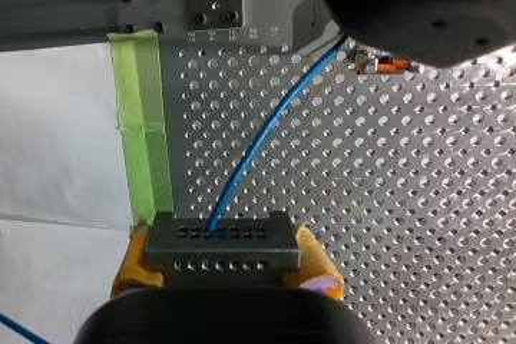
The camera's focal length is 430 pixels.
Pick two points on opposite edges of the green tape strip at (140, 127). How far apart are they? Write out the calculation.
Real size: about 4.9 cm
Edge pixels: (120, 130), (164, 124)
Size in pixels = sqrt((164 - 120)^2 + (130 - 124)^2) = 44 px
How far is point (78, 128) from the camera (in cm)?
47.2
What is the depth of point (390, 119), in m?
0.403
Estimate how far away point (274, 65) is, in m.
0.409
